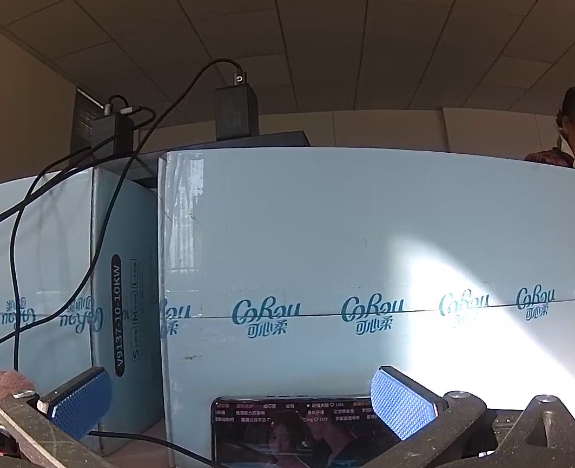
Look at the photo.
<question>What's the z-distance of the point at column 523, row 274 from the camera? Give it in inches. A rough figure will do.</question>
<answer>That's 13 in.</answer>
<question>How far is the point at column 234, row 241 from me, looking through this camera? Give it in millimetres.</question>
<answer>319 mm, roughly.</answer>
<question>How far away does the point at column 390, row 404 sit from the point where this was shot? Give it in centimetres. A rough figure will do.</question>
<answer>10 cm, roughly.</answer>
